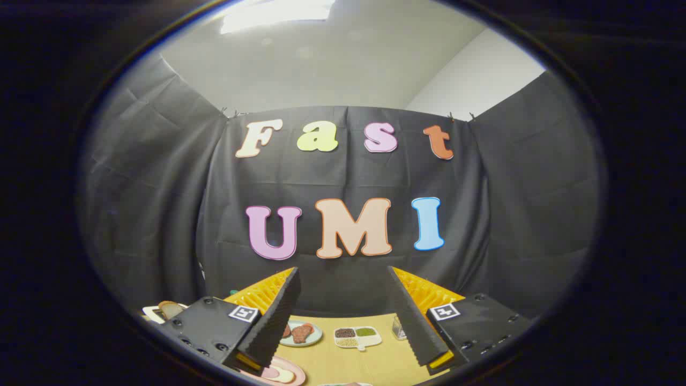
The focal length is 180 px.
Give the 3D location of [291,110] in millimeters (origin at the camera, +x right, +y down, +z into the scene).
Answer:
(-372, -679, 983)

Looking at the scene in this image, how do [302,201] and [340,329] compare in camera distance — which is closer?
[340,329]

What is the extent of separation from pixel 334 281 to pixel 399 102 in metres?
2.50

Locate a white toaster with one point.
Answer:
[153,316]

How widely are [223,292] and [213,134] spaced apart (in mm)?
1116

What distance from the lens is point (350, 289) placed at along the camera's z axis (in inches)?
27.52

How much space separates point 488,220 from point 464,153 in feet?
1.72

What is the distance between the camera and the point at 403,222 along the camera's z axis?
796 mm

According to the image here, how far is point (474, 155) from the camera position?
91.8cm

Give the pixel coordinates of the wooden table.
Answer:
(370, 358)

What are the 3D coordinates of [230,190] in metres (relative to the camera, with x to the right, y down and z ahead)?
(-0.625, -0.057, 0.793)

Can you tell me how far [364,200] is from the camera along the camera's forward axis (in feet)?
2.66

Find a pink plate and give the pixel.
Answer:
(299, 372)

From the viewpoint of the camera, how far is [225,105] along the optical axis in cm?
167.0

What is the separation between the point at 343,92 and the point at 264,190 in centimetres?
186.7

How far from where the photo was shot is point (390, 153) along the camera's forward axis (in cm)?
90.1

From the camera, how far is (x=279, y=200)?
80.2 cm

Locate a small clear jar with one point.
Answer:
(399, 327)

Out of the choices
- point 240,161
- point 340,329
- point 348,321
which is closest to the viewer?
point 340,329

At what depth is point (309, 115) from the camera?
3.176ft

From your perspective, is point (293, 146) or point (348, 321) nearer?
point (348, 321)
